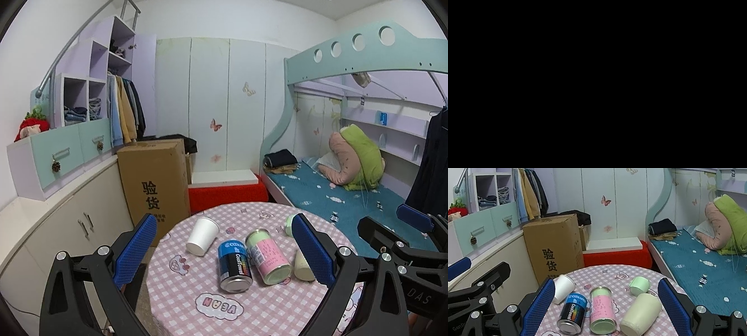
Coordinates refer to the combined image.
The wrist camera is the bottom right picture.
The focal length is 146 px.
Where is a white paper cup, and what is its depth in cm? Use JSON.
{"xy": [563, 289], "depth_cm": 45.2}
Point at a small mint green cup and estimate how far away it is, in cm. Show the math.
Pixel: (639, 285)
Edge pixels: (632, 294), (647, 278)
Size in pixels = √((647 - 632)² + (294 - 278)²) = 22 px
Actual size ≈ 7.1 cm
Distance = focal length × actual size / size in pixels = 146 × 7.1 / 22 = 47.1 cm
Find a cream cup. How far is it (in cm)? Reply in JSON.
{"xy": [640, 315], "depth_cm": 29.8}
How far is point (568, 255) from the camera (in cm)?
120.6
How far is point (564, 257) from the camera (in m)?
1.212
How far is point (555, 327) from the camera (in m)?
0.349
